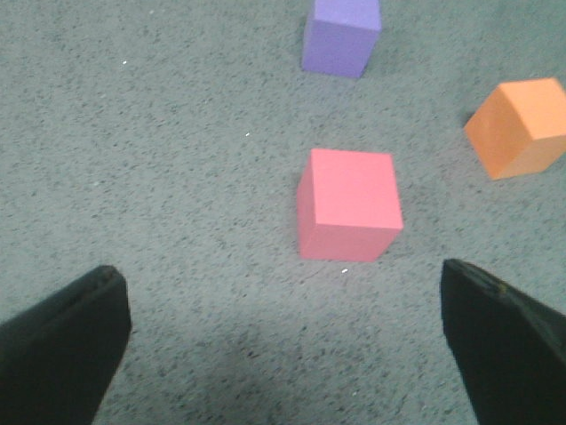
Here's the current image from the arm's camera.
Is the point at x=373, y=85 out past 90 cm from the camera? no
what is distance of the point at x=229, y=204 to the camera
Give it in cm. about 34.6 cm
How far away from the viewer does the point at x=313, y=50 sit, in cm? about 40.8 cm
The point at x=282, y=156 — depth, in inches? about 14.8 in
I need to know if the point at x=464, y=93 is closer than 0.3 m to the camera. no
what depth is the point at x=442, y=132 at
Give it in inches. about 16.5 in
